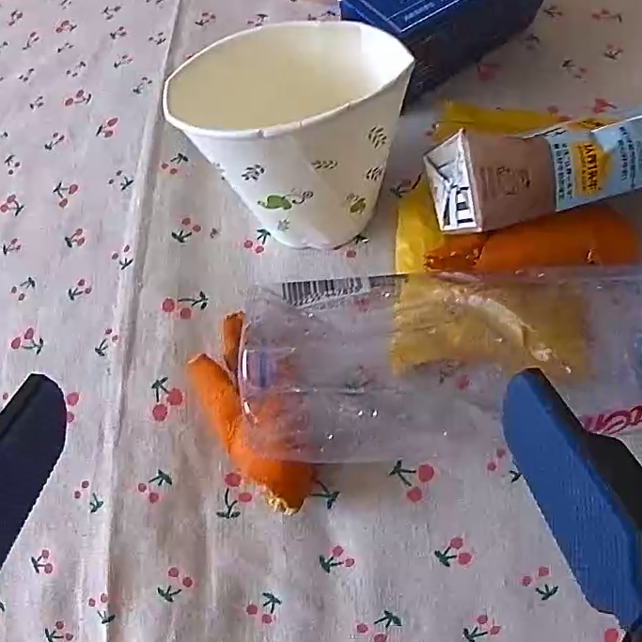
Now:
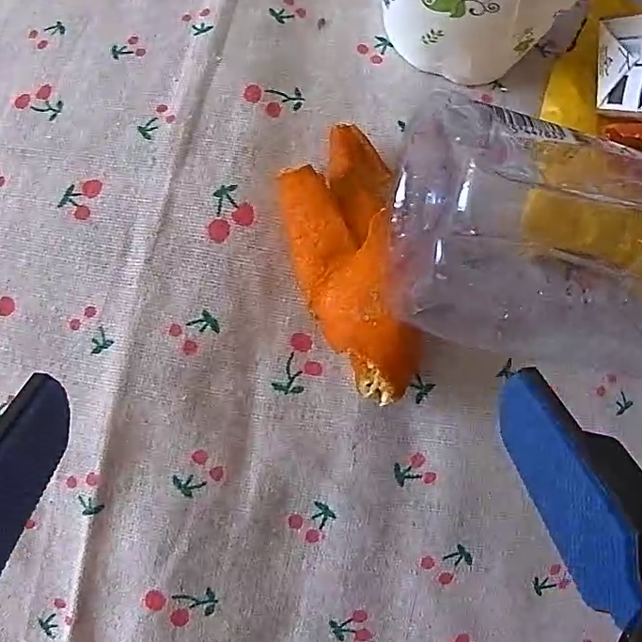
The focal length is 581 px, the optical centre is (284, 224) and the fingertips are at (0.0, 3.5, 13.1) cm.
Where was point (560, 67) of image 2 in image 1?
[404, 206]
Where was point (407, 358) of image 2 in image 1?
[293, 482]
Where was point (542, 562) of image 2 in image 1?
[469, 614]
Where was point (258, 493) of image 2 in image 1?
[219, 591]
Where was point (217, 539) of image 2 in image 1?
[196, 628]
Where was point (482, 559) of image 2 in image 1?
[410, 619]
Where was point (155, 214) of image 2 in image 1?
[116, 409]
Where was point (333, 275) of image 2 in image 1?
[236, 430]
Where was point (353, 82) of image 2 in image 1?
[244, 273]
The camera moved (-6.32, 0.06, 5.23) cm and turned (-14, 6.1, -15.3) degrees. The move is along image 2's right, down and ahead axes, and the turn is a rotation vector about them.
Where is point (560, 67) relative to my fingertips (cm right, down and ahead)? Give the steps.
In image 1: (404, 206)
Lens distortion: too large to triangulate
Depth by eye ~ 18.1 cm
Right of the camera ~ 9.6 cm
Down from the camera ~ -5.5 cm
Offset = (right, down, depth) - fingertips = (9.6, -5.5, 18.1) - (0.0, 3.5, 13.1) = (9.6, -9.0, 5.0) cm
Between the fingers? no
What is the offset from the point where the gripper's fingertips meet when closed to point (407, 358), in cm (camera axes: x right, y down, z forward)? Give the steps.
In image 1: (293, 482)
Lens distortion: large, but it has little effect on this depth
Without the rotation = (293, 482) rotated by (14, -6.1, 15.3) degrees = (187, 315)
Parallax in x = 187 - 407 = -220 px
Pixels from centre = 187 - 284 = -97 px
Depth = (focal length * move right - pixels from centre * move ahead) / parallax = (581 * (-6.32) - (-97) * 5.23) / (-220) = (-3671.92 - (-507.31)) / (-220) = -3164.61 / (-220) = 14.4 cm
Right of the camera ~ 3.2 cm
Down from the camera ~ 3.4 cm
Offset = (right, down, depth) - fingertips = (3.2, 3.4, 14.4) - (0.0, 3.5, 13.1) = (3.2, -0.1, 1.3) cm
Between the fingers? maybe
